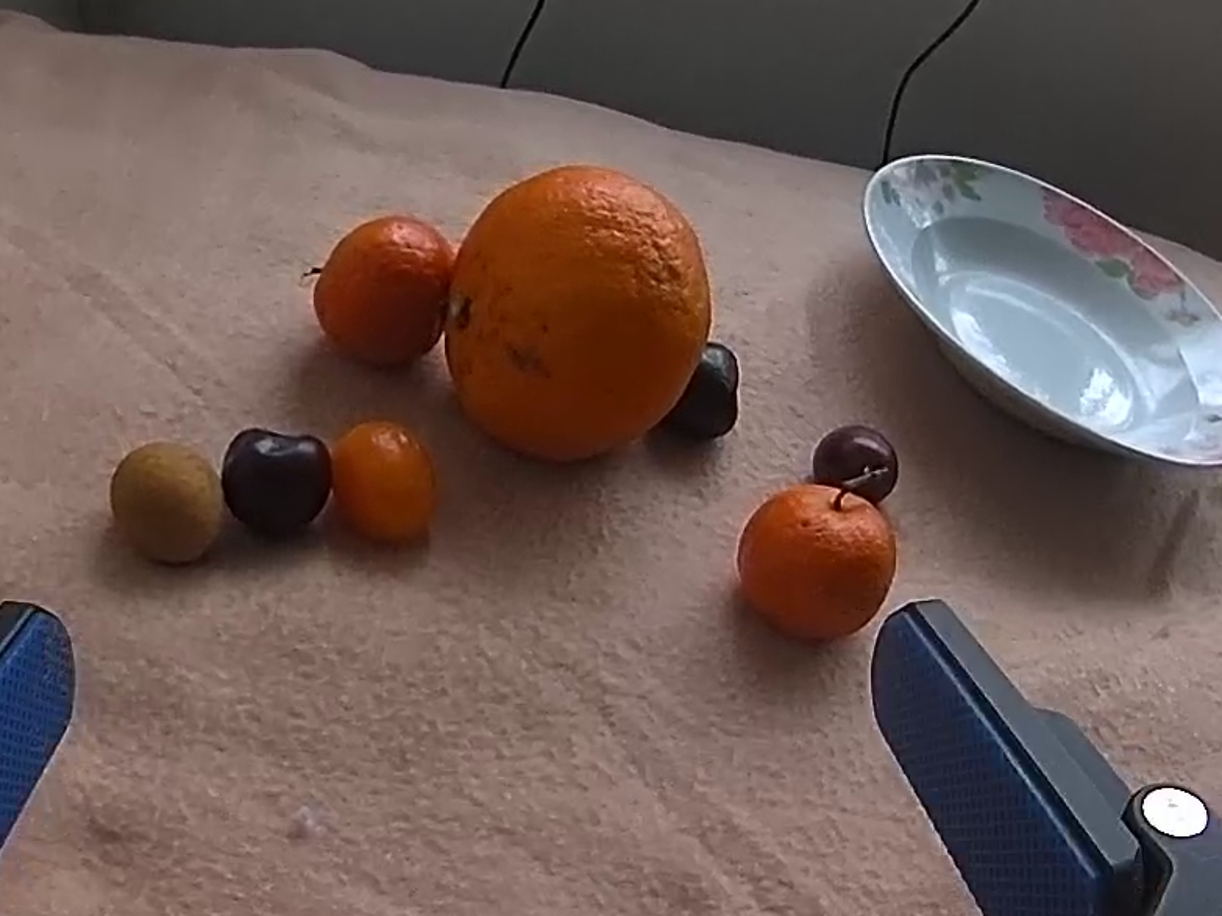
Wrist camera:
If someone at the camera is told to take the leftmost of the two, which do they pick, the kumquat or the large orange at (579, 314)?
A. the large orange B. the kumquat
B. the kumquat
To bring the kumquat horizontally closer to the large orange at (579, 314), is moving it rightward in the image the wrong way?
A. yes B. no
B. no
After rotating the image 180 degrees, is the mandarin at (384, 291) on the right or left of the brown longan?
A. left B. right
A. left
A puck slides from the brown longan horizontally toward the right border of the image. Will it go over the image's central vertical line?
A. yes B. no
A. yes
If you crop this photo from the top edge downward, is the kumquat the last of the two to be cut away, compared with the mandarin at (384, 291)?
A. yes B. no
A. yes
